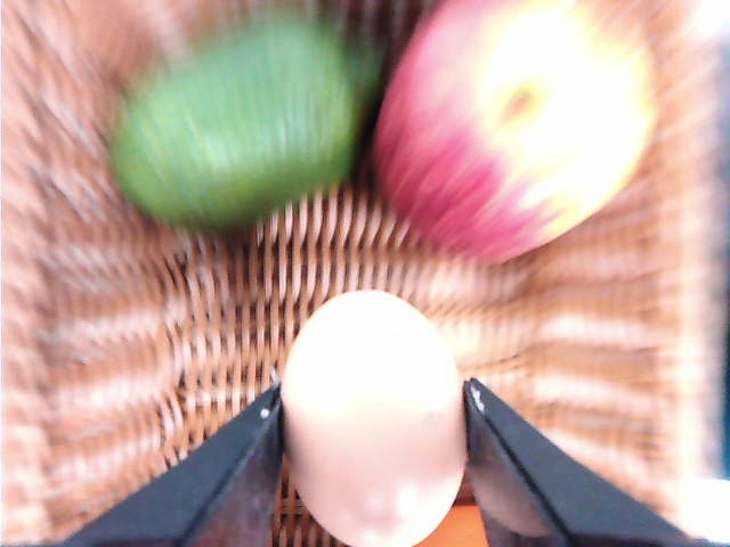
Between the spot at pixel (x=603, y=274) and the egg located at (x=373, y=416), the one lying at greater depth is the spot at pixel (x=603, y=274).
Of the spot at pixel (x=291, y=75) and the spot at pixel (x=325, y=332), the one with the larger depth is the spot at pixel (x=291, y=75).
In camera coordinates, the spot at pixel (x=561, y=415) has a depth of 18.3 cm.
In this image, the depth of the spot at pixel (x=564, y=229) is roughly 14.8 cm.
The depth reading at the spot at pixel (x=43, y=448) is 13.7 cm.
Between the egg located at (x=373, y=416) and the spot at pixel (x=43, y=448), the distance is 9.6 cm.
